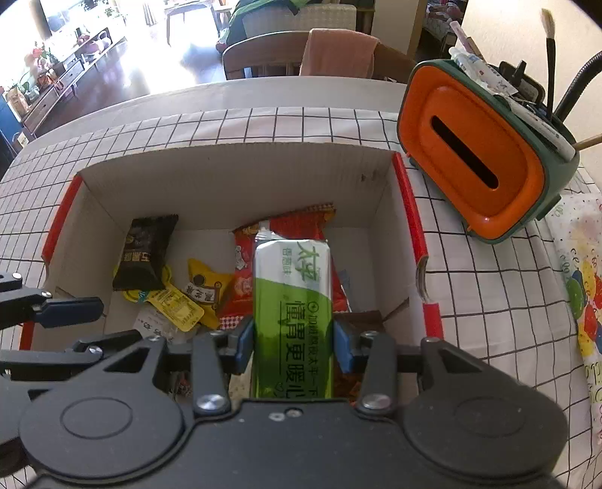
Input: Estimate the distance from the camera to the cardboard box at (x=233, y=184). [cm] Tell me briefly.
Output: Roughly 22.3cm.
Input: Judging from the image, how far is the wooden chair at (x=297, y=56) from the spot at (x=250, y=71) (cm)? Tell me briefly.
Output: approx 12.3cm
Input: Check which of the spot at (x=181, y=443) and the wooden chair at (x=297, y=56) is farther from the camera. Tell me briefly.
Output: The wooden chair at (x=297, y=56) is the farther one.
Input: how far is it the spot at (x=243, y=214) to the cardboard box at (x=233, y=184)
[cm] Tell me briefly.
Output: Around 3.9cm, point to point.
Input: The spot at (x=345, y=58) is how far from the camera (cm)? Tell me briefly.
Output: Looks like 48.8cm.
